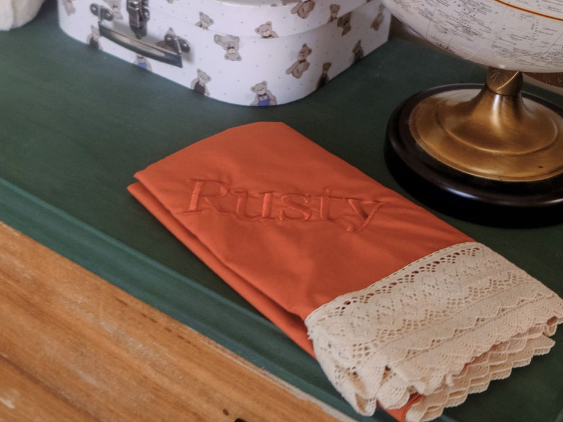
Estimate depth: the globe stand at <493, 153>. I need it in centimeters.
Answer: roughly 88.8 centimeters
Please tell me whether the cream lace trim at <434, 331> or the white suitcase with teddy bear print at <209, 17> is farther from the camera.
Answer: the white suitcase with teddy bear print
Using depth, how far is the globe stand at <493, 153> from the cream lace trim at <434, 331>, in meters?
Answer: roughly 0.201 meters
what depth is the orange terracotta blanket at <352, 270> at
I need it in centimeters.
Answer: roughly 78.5 centimeters
